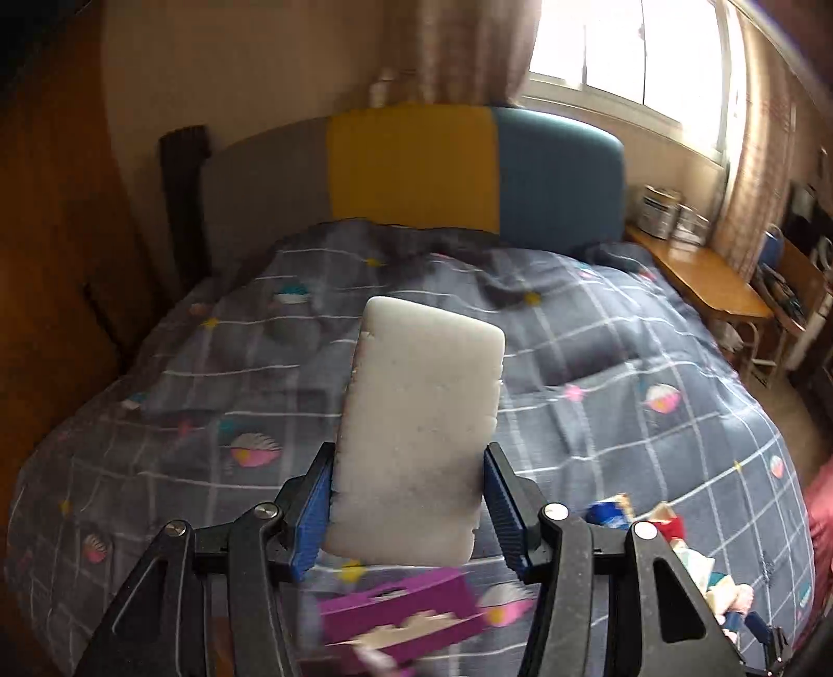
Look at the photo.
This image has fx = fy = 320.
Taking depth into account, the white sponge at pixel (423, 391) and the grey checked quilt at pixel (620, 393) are 41 centimetres apart.
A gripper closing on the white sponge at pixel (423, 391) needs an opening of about 5 centimetres.
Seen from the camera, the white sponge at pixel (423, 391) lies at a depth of 11 centimetres.
